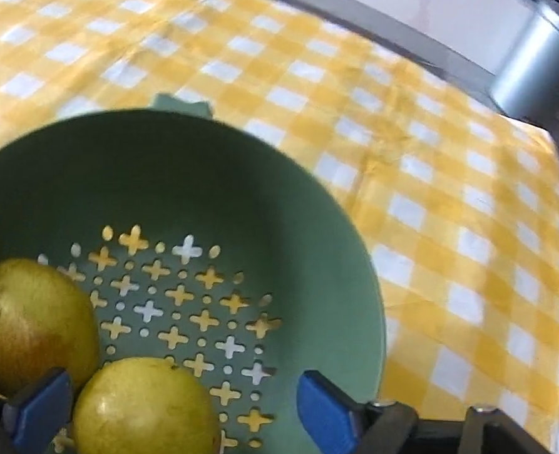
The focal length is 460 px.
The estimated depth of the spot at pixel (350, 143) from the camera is 379 mm.
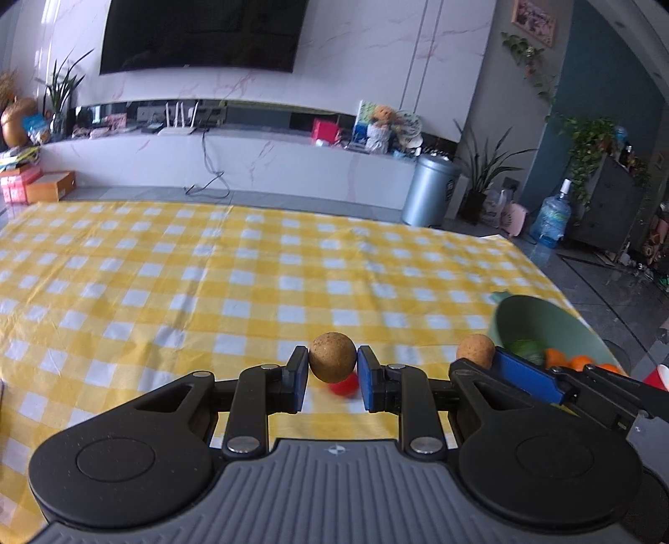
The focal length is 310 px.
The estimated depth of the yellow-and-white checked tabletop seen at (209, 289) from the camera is 350 mm.
